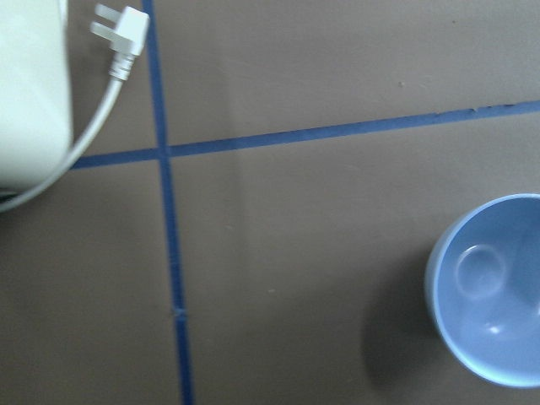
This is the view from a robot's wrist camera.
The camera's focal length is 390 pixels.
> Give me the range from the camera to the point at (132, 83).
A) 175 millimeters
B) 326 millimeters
B)
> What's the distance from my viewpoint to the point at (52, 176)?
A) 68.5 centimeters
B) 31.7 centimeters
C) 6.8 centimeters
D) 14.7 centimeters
B)
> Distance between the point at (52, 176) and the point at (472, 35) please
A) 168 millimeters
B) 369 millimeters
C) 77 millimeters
B)
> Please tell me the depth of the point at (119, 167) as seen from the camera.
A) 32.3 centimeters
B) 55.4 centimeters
A)
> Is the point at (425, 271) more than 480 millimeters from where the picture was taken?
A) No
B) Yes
A)
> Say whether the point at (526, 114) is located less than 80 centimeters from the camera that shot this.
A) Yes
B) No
A)
